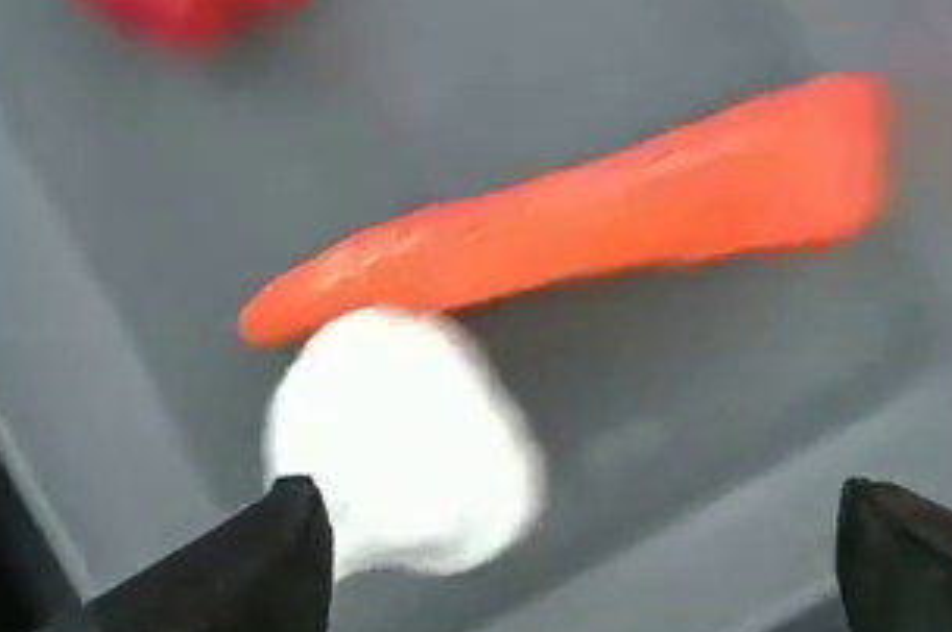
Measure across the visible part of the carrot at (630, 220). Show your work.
True size ≈ 14.8 cm
Edges: (245, 339), (886, 142)
Size in pixels = √((886 - 245)² + (339 - 142)²) = 671 px
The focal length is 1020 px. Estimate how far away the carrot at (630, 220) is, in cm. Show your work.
Depth = focal length × true size / size in pixels = 1020 × 14.8 / 671 = 22.5 cm
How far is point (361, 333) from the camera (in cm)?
21.2
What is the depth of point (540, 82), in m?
0.240
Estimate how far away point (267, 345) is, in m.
0.243
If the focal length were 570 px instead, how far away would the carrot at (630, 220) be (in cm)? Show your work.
Depth = focal length × true size / size in pixels = 570 × 14.8 / 671 = 12.6 cm
